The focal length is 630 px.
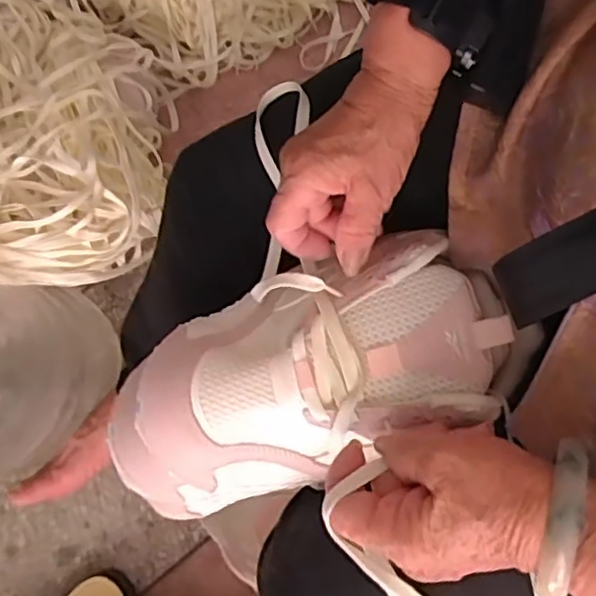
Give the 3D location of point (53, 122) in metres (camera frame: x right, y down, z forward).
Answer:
(-0.237, -0.176, 0.624)

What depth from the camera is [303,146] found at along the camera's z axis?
328 millimetres

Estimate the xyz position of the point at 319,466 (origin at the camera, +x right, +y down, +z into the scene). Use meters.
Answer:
(0.015, 0.093, 0.380)

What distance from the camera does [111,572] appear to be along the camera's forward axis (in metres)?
0.774

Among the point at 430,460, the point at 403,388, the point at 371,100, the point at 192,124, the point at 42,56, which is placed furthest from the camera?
the point at 192,124

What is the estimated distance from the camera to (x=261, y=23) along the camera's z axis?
2.560 feet

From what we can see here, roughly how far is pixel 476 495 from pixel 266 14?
2.248 feet

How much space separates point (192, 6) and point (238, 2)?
56 mm

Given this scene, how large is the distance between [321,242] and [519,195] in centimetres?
11.7

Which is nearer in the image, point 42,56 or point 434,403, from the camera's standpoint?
point 434,403

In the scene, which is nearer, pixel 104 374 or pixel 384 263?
pixel 384 263

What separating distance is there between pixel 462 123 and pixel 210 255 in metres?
0.210

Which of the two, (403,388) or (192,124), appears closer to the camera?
(403,388)

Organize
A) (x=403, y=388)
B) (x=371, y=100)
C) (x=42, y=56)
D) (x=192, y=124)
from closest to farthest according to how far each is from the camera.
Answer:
1. (x=371, y=100)
2. (x=403, y=388)
3. (x=42, y=56)
4. (x=192, y=124)

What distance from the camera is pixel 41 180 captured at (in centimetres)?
61.7

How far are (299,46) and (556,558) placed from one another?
0.700 m

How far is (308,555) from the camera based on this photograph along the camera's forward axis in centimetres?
37.8

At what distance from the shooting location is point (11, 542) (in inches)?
31.60

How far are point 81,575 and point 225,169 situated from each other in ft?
1.839

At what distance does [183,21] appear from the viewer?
2.496ft

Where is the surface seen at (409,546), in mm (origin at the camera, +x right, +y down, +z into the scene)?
(50, 103, 285)

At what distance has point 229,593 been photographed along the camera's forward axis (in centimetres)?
75.9

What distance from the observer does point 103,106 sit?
2.101 feet
